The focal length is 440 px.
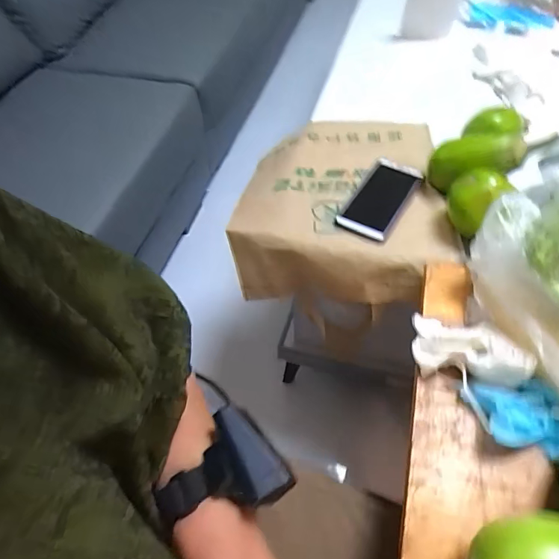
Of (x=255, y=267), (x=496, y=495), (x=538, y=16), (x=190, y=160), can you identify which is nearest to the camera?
(x=496, y=495)

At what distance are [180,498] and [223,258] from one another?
3.609 ft

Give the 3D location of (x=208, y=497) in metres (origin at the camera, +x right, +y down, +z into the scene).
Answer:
(-0.049, 0.148, 0.300)

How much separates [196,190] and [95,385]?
3.591 feet

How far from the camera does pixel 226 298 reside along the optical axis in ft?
4.598

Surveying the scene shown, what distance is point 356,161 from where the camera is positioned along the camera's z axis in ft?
2.245

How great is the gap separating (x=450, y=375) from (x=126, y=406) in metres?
0.323

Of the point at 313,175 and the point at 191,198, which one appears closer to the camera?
the point at 313,175

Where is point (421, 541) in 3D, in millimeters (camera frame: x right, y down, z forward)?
(116, 215, 361)

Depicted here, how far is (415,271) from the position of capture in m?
0.555

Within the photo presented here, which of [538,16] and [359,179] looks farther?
[538,16]

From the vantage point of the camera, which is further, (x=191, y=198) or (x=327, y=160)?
(x=191, y=198)

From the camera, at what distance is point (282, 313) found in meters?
1.330

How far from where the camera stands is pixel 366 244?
59.2cm

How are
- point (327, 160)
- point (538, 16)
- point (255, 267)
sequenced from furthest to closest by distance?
point (538, 16) → point (327, 160) → point (255, 267)

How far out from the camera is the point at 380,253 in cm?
58.6

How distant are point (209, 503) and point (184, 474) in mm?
27

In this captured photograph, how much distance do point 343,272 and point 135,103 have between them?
0.862 metres

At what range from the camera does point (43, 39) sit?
3.759ft

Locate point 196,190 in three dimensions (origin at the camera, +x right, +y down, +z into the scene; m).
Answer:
(-0.242, -0.261, 1.289)

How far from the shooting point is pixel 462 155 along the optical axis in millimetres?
586

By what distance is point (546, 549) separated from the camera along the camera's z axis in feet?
0.942

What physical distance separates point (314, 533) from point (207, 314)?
3.281 ft
